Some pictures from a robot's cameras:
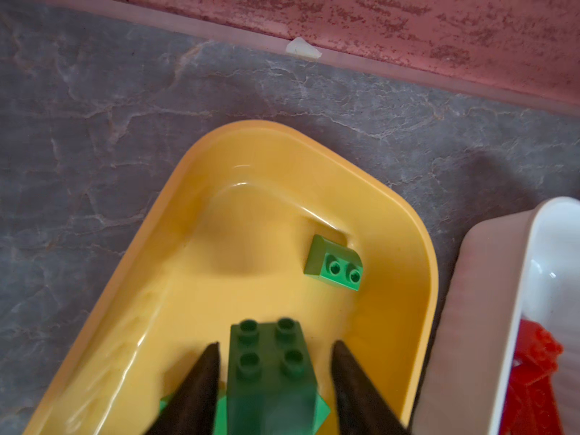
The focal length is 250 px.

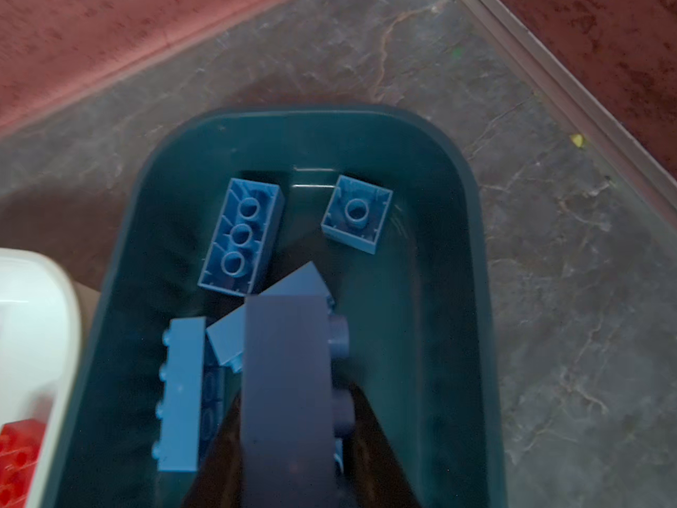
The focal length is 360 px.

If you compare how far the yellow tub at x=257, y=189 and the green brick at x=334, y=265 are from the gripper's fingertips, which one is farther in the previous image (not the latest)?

yellow tub

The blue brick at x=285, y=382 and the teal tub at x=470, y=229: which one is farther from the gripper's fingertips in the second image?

teal tub

